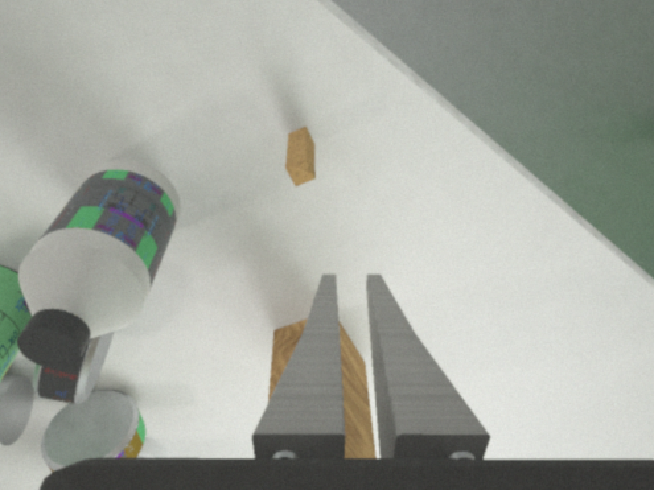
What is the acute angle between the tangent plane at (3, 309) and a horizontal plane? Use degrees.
90
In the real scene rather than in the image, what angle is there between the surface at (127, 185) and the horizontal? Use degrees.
90
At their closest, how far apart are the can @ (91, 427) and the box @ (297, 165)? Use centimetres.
30
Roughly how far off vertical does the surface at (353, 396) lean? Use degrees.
0
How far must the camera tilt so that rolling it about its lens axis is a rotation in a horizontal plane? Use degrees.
37
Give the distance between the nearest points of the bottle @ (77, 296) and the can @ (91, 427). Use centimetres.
18
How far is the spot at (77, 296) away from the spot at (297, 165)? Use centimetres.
14
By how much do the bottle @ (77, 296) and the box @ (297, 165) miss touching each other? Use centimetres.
9
